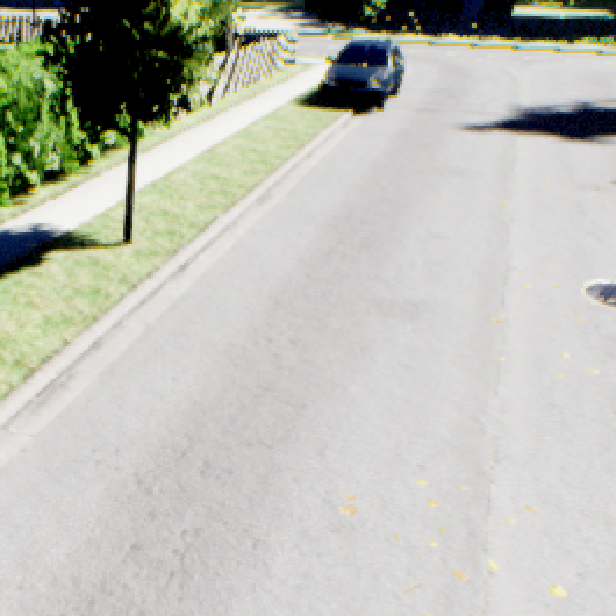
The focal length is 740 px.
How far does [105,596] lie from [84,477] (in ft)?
4.77

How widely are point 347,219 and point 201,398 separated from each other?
6912 millimetres

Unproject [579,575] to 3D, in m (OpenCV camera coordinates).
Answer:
(1.99, 2.03, 5.83)

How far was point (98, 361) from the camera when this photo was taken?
8068mm

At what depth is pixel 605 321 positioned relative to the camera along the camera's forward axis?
34.6 ft

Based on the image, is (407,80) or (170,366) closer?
(170,366)

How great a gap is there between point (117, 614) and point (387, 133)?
18.0 metres

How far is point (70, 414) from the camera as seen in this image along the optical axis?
698cm

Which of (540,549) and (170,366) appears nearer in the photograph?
(540,549)

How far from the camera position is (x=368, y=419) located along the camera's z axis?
7.57m

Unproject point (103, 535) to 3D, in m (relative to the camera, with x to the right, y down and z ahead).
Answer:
(-1.58, 1.76, 5.42)

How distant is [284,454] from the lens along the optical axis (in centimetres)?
680

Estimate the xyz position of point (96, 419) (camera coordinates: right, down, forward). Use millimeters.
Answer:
(-2058, 1078, 6954)

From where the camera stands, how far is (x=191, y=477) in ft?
20.6

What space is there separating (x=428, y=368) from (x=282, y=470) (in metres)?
2.78

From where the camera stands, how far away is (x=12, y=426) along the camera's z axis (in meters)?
6.66

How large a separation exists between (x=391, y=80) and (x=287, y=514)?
66.4ft

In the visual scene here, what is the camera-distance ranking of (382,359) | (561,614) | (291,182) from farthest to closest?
(291,182) → (382,359) → (561,614)

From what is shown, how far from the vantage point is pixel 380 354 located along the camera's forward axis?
897 cm

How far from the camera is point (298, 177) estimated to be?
16.4 m

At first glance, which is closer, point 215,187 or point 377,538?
point 377,538

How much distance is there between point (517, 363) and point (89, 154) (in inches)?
393

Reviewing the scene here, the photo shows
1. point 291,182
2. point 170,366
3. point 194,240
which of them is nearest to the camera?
point 170,366
